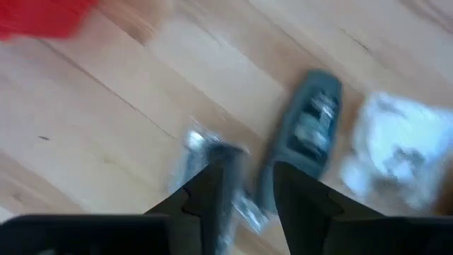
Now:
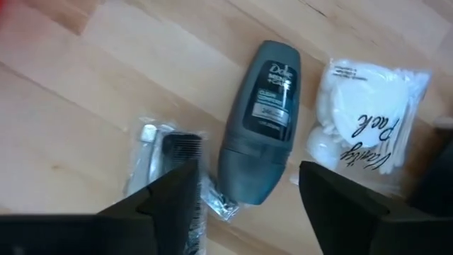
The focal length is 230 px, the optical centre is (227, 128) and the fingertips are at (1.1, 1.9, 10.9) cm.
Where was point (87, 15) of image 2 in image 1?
[153, 29]
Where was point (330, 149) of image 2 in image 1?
[362, 174]
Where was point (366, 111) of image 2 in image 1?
[400, 143]
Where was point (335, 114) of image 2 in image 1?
[371, 144]
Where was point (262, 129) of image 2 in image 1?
[302, 149]
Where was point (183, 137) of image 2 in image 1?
[226, 149]
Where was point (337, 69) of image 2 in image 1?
[376, 104]
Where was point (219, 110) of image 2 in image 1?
[261, 128]
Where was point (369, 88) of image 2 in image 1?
[405, 123]
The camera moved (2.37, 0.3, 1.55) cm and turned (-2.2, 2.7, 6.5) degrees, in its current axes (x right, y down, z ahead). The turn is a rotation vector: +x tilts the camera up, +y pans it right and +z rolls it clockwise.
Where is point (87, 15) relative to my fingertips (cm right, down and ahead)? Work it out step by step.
Same point in image 1: (153, 29)
Lens distortion: small
Without the rotation = (153, 29) rotated by (2.2, -2.7, -6.5) degrees = (128, 27)
Parallax in x = 128 − 87 = 41 px
Pixels from centre = 128 − 227 = -99 px
Depth = (focal length × move right − pixels from centre × move ahead) ÷ parallax = (230 × 2.37 − (-99) × 1.55) ÷ 41 = (545.1 − (-153.45)) ÷ 41 = 698.55 ÷ 41 = 17.0 cm
Right of the camera ≈ -10.5 cm
Down from the camera ≈ -8.5 cm
From the fingertips = (right, down, depth) − fingertips = (-10.5, -8.5, 17.0) − (1.1, 1.9, 10.9) = (-11.6, -10.4, 6.1) cm
If I closed now, would that point be between the fingertips? no
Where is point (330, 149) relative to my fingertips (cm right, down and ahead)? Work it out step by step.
Same point in image 1: (362, 174)
Lens distortion: small
Without the rotation = (362, 174) rotated by (2.2, -2.7, -6.5) degrees = (351, 149)
Parallax in x = 351 − 330 = 21 px
Pixels from centre = 351 − 227 = 124 px
Depth = (focal length × move right − pixels from centre × move ahead) ÷ parallax = (230 × 2.37 − 124 × 1.55) ÷ 21 = (545.1 − 192.2) ÷ 21 = 352.9 ÷ 21 = 16.8 cm
Right of the camera = (x − centre x) × depth ÷ focal length = (330 − 227) × 16.8 ÷ 230 = 7.5 cm
Down from the camera = (y − centre y) × depth ÷ focal length = (149 − 128) × 16.8 ÷ 230 = 1.5 cm
From the fingertips = (right, down, depth) − fingertips = (7.5, 1.5, 16.8) − (1.1, 1.9, 10.9) = (6.4, -0.4, 5.9) cm
If I closed now, would that point be between the fingertips? no
